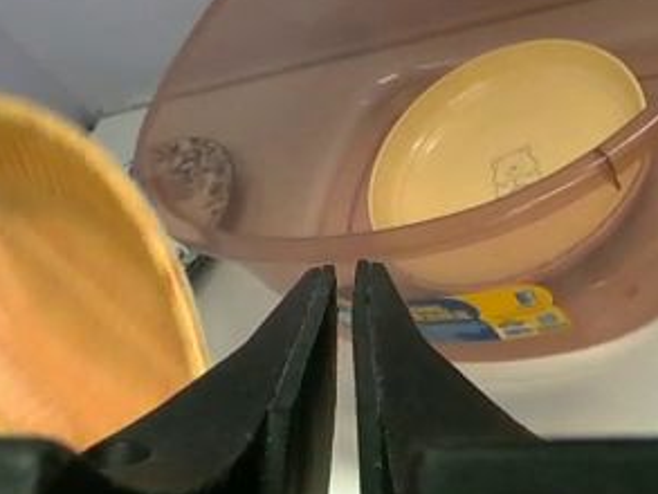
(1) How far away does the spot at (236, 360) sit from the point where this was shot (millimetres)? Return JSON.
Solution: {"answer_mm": 107}
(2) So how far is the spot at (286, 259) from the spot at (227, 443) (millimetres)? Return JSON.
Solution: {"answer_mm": 373}
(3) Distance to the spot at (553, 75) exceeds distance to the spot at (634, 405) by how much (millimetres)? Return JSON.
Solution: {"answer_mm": 139}
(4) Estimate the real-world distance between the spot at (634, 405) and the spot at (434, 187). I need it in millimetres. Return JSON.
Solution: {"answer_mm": 215}
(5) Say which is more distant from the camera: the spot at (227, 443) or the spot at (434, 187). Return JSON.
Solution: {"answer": "spot at (434, 187)"}
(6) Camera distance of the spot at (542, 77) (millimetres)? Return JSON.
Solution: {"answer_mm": 606}
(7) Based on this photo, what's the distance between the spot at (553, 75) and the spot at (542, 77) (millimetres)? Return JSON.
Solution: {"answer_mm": 8}
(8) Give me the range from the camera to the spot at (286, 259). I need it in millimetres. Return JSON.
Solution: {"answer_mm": 452}
